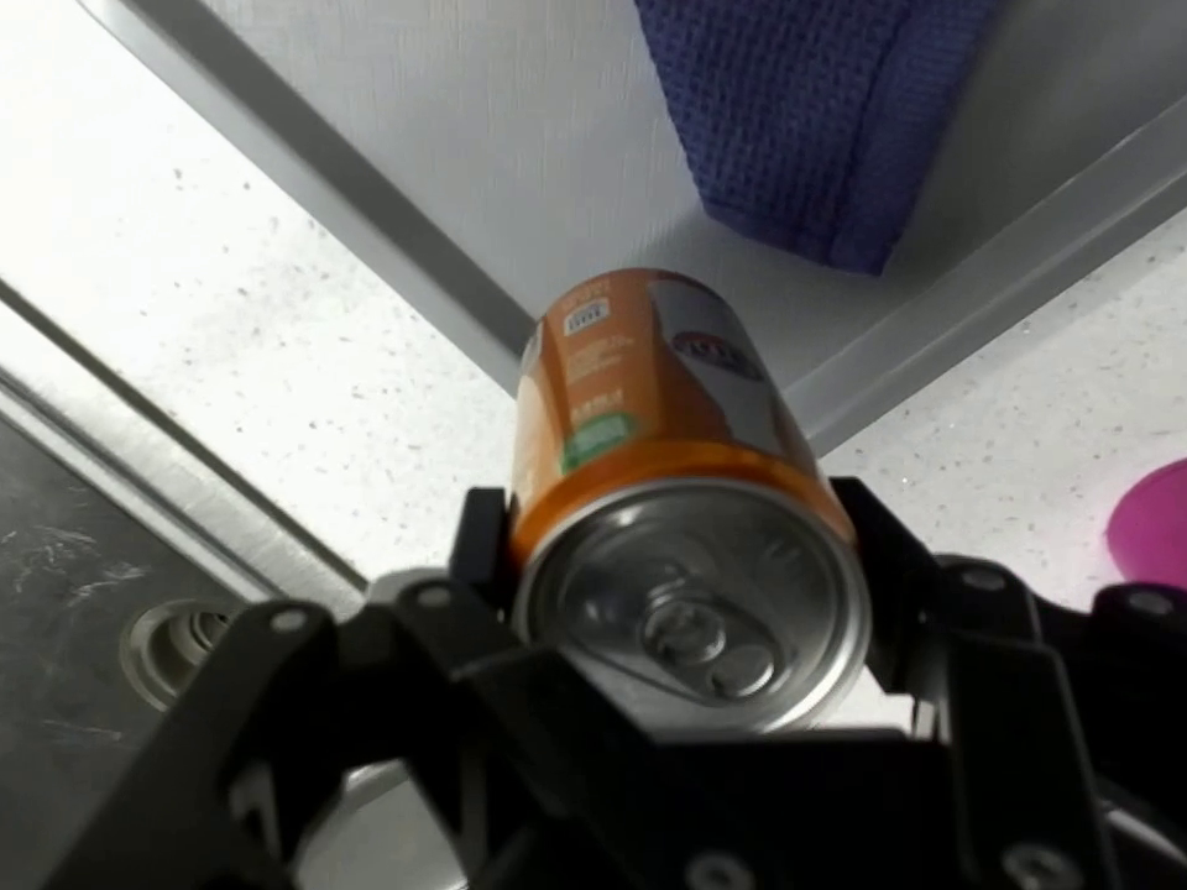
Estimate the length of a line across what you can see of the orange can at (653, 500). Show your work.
Real size ≈ 5.0 cm
Edge pixels: (512, 500), (837, 500)
Apparent size = 837 − 512 = 325 px
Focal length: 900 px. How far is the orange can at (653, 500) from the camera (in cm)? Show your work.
Depth = focal length × real size ÷ apparent size = 900 × 5.0 ÷ 325 = 13.8 cm
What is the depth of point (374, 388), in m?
0.319
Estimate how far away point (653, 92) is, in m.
0.261
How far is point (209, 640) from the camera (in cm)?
58.7
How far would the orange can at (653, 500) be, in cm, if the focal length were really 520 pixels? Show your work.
Depth = focal length × real size ÷ apparent size = 520 × 5.0 ÷ 325 = 8.0 cm
